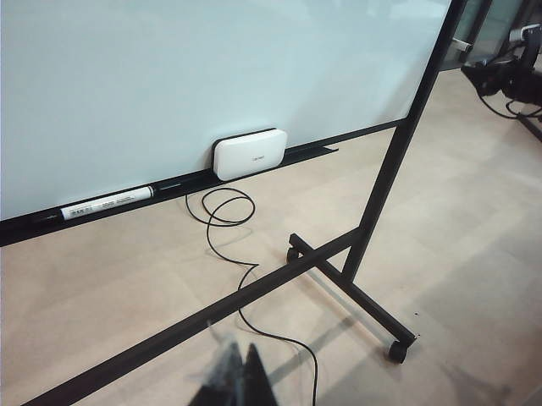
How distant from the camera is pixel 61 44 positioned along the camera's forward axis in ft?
1.18

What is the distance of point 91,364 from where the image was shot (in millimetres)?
1009

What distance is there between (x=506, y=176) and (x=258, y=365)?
1.92m

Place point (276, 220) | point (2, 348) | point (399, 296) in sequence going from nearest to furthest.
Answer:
point (2, 348) → point (399, 296) → point (276, 220)

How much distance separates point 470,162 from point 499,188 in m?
0.27

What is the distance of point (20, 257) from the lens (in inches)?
49.46

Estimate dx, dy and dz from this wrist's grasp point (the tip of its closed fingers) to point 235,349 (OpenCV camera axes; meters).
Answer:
(-0.112, 0.379, 1.007)

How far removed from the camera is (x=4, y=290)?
3.759 ft

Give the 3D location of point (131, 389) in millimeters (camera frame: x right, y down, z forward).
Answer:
(-369, 467, 972)

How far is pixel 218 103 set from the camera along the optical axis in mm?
518

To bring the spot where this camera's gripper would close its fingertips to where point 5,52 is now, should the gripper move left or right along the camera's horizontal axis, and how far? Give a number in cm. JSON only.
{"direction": "left", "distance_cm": 23.0}

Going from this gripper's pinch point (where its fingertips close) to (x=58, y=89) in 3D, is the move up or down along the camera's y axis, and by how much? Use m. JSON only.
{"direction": "up", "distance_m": 0.151}

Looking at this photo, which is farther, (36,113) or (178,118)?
(178,118)

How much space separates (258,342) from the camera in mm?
1131

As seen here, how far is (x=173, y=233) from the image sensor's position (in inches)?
57.15

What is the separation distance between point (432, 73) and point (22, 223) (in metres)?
0.81

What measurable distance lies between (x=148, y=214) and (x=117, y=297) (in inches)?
16.33

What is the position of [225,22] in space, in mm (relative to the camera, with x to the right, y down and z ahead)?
(-63, -217, 461)

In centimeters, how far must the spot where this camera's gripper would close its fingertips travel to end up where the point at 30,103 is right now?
38.3

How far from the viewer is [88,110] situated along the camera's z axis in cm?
41.1

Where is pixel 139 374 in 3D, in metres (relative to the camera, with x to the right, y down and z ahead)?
(-0.362, 0.444, 1.006)

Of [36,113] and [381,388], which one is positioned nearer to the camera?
[36,113]

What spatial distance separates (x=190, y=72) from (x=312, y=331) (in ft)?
3.07

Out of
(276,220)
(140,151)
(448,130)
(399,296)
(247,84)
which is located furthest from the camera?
(448,130)

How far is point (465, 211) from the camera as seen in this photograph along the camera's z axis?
1893 mm

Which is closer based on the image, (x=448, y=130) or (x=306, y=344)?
(x=306, y=344)

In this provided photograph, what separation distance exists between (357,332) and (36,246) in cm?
110.0
